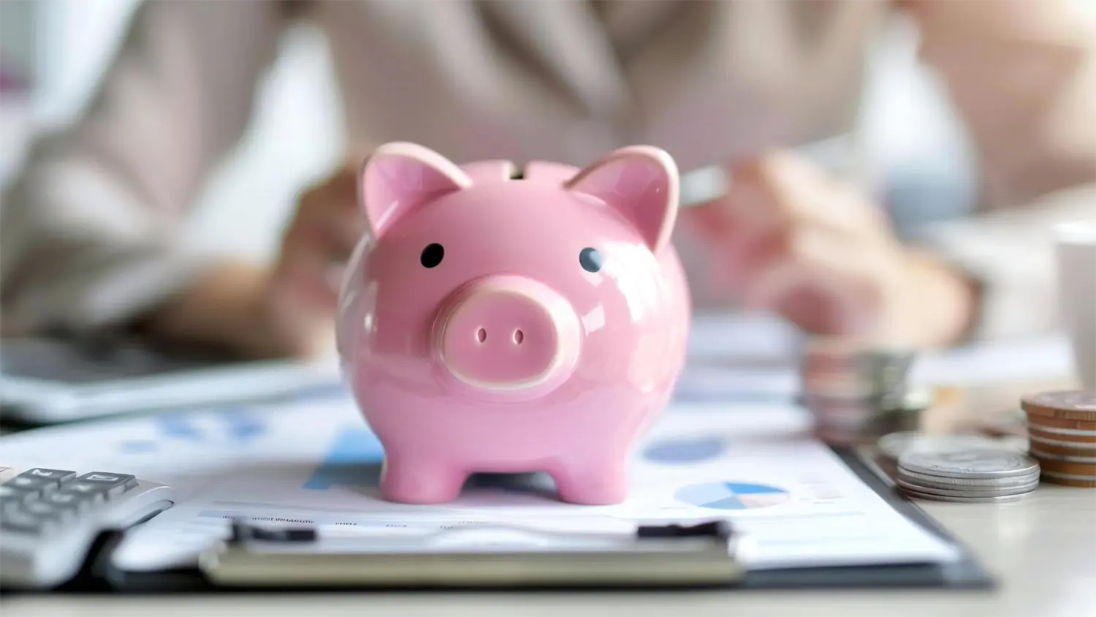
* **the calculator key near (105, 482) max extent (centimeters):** 1.7
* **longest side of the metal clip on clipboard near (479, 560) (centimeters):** 11.7
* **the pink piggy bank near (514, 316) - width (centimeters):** 9.5
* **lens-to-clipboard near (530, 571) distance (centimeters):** 30.0
